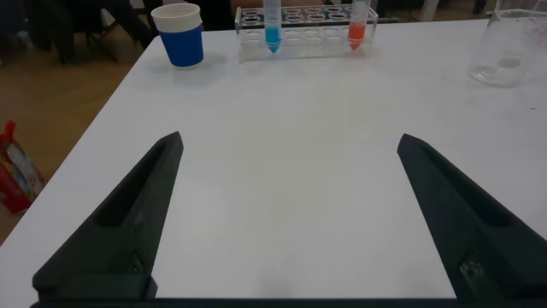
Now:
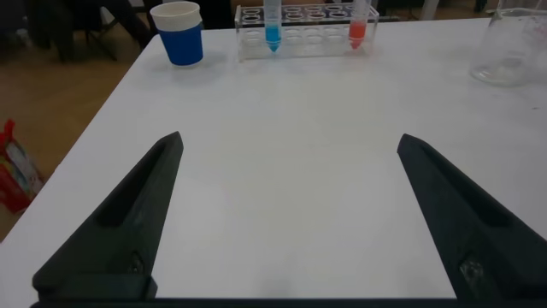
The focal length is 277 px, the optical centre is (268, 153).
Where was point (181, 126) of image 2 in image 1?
[181, 127]
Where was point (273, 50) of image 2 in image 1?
[273, 51]
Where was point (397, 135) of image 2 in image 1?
[397, 135]
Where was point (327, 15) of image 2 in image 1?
[327, 17]
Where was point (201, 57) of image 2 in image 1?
[201, 58]
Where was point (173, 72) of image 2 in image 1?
[173, 73]
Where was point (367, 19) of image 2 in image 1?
[366, 20]
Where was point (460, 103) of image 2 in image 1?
[459, 103]
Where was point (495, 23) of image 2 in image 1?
[493, 24]
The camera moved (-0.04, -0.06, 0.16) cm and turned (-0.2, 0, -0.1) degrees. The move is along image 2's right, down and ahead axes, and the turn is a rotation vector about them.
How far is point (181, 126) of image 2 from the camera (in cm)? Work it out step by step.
Same point in image 1: (181, 127)
Lens distortion: small
Without the rotation = (181, 127) rotated by (0.2, 0, 0.1) degrees = (181, 126)
Disparity in x = 181 - 181 = 0 px, too small to triangulate
Depth ~ 35.9 cm
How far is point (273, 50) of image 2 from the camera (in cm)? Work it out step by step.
Same point in image 1: (273, 51)
Lens distortion: small
Without the rotation = (273, 51) rotated by (0.2, 0, 0.1) degrees = (273, 50)
Disparity in x = 273 - 273 = 0 px, too small to triangulate
Depth ~ 49.1 cm
